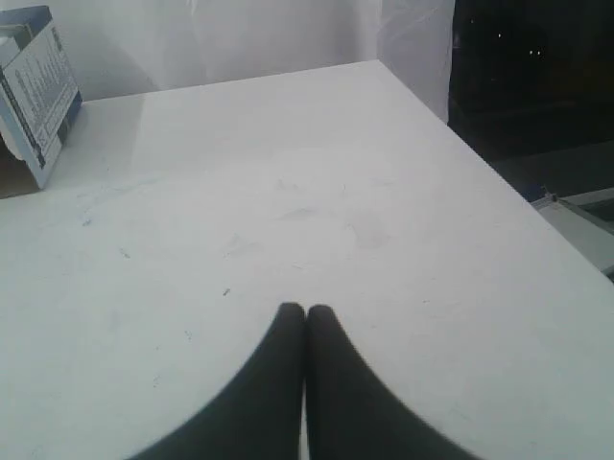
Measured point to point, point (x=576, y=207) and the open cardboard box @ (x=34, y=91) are 52.5 inches apart.
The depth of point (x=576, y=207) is 52.3 inches.
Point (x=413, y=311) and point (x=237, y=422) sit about 10.0 inches from each other.
